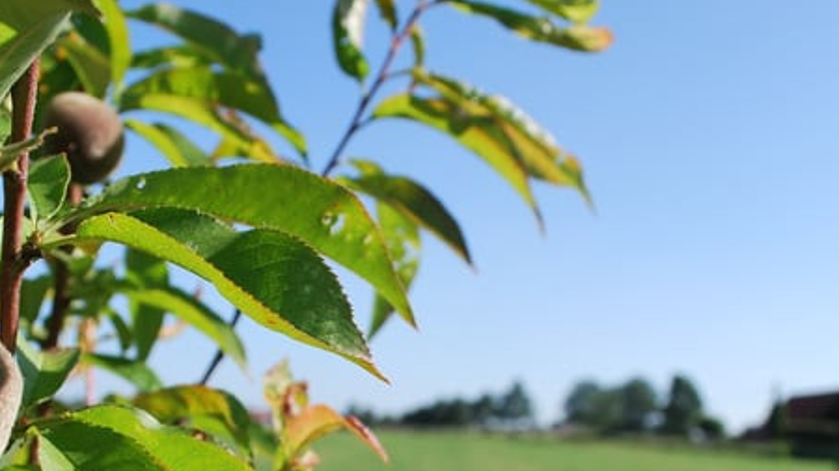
For point (248, 101) versus point (86, 440), closer to the camera is point (86, 440).
The depth of the green leaf @ (267, 211) is 14.4 in.
Point (127, 228) has a depth from the camera of 14.0 in.
From the lens, point (230, 257) is about 13.8 in away.
